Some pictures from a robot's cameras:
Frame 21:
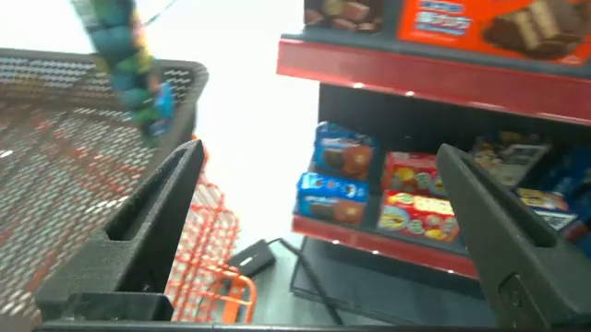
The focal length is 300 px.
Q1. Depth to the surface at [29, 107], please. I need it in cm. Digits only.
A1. 47.7

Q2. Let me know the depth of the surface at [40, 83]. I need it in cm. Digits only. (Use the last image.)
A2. 45.4

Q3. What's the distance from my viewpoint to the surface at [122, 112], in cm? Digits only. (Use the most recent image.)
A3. 46.4

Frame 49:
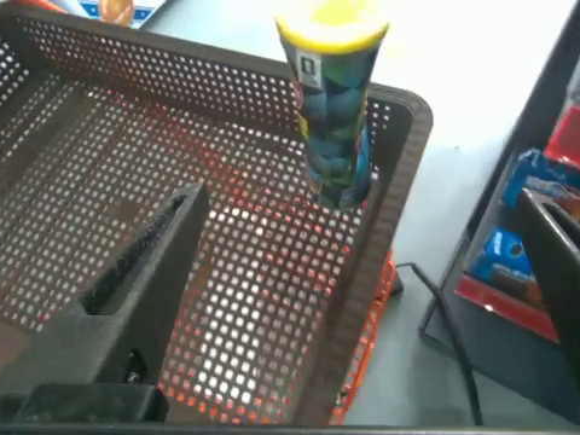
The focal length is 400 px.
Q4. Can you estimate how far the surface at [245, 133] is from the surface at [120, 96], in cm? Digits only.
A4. 18.6

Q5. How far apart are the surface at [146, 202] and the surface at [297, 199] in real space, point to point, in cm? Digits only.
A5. 17.1

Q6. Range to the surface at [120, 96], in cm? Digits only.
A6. 53.2

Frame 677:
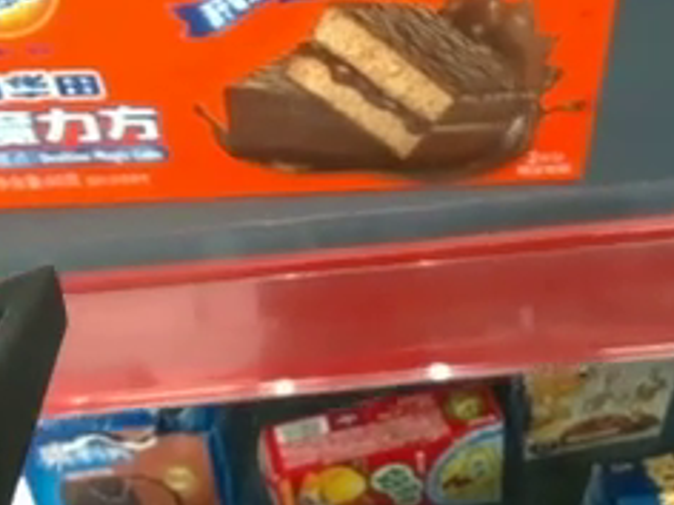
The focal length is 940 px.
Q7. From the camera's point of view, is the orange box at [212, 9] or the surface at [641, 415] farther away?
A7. surface at [641, 415]

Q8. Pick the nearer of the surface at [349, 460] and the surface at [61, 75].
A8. surface at [61, 75]

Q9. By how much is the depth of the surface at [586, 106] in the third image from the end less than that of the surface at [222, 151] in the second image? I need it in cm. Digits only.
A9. 24.4

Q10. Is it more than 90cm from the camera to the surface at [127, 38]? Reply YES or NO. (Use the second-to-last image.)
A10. NO

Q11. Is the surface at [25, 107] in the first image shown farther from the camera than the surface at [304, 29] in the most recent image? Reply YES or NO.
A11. YES

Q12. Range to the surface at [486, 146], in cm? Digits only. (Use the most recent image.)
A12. 23.2

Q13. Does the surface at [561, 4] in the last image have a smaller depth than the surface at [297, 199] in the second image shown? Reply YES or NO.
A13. YES

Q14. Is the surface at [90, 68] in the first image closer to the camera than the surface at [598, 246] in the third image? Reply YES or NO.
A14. NO

